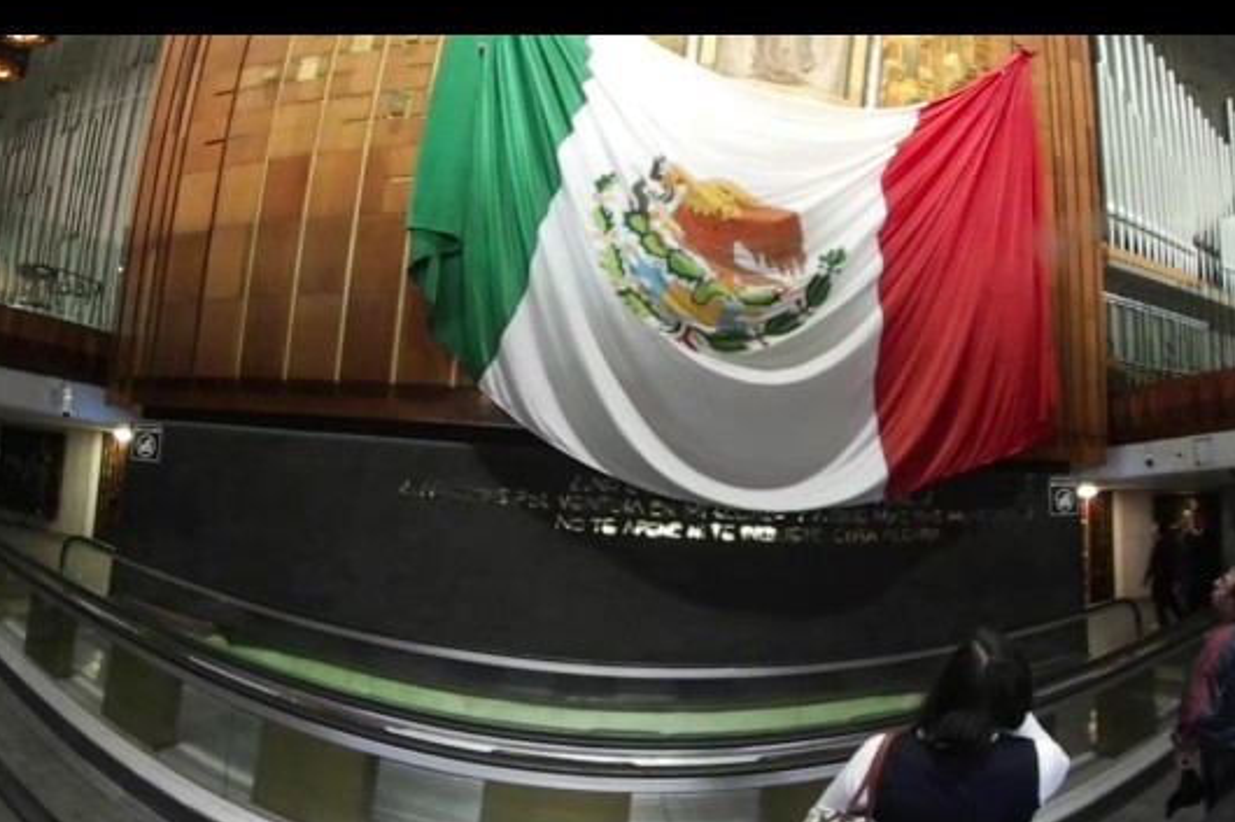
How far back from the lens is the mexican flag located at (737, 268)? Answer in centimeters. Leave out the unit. 478.3
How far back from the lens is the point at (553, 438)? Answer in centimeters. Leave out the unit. 462.5
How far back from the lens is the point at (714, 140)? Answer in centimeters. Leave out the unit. 492.8
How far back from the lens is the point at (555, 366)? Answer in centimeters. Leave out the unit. 467.7
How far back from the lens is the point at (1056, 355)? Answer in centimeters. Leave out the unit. 428.7
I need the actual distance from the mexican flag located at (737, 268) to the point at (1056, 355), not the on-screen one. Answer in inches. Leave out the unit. 75.0
